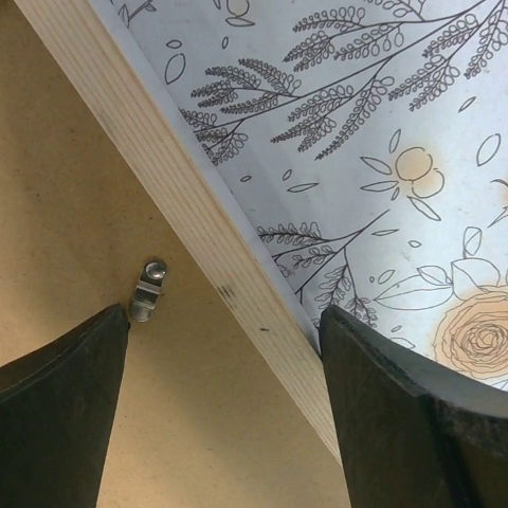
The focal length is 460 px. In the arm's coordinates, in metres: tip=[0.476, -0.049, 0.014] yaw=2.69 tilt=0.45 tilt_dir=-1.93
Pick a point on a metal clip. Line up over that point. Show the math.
Metal clip: pixel (146, 291)
Going straight down, the gripper lands at: (222, 311)
Error right in the image ≈ -0.025 m
Error up in the image ≈ 0.008 m
Image right, in the arm's axes = (cos(yaw), sin(yaw)) = (cos(2.69), sin(2.69)) = (-0.900, 0.436)
Image up, in the arm's axes = (-sin(yaw), cos(yaw)) = (-0.436, -0.900)
Move = error right × image right + error up × image up = -0.025 × (-0.900, 0.436) + 0.008 × (-0.436, -0.900) = (0.019, -0.018) m
Target = tip + move = (0.476, -0.049) + (0.019, -0.018) = (0.495, -0.067) m
Distance to move = √(0.019² + (-0.018)²) = 0.026 m
Lined up before moving (within 0.02 m)? 0.026 ≥ 0.02, so no
